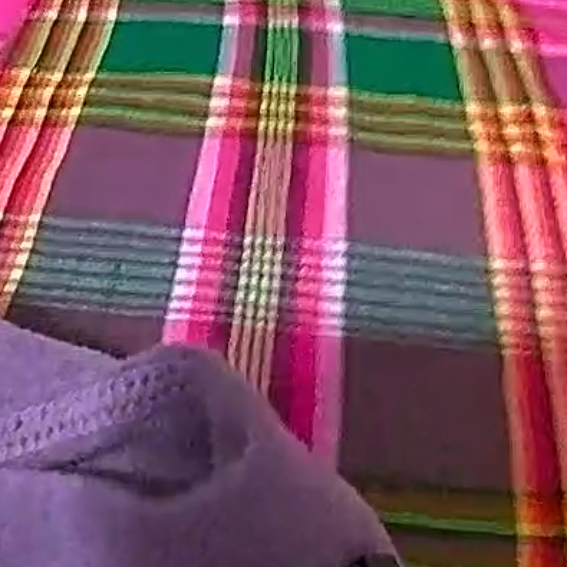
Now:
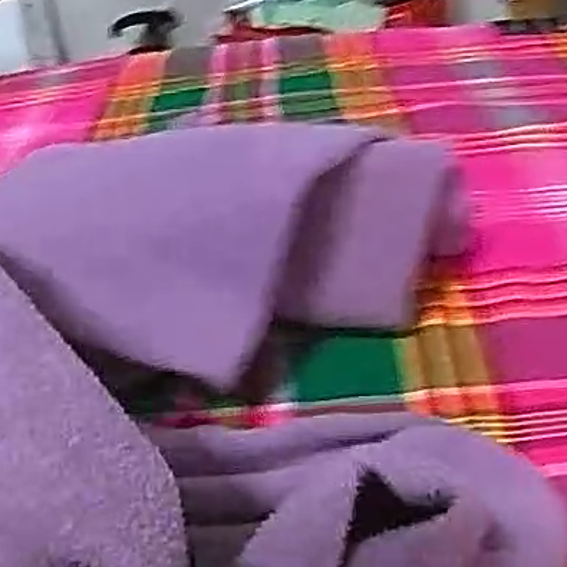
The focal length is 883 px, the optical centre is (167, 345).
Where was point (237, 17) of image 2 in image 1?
out of view
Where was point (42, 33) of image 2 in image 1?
out of view
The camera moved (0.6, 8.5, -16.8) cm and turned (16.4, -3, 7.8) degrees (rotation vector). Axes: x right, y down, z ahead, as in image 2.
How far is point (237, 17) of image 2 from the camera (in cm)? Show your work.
Same point in image 1: out of view, so can't triangulate
Depth ≈ 118.5 cm
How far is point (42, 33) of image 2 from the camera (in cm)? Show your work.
Same point in image 1: out of view, so can't triangulate
Depth ≈ 143.3 cm
